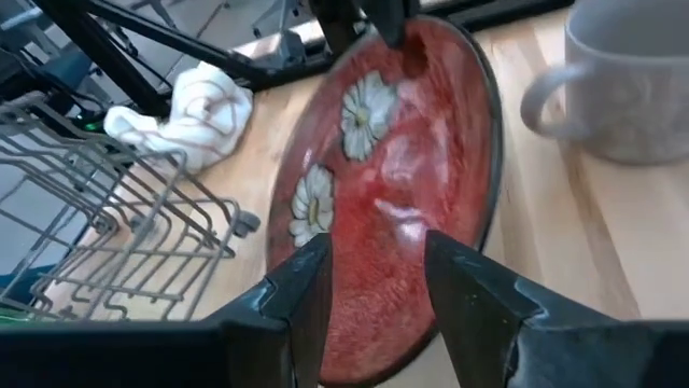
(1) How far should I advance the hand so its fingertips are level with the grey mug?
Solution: 5.0 inches
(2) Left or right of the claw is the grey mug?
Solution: Right
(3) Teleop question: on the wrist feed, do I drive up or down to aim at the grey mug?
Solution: Up
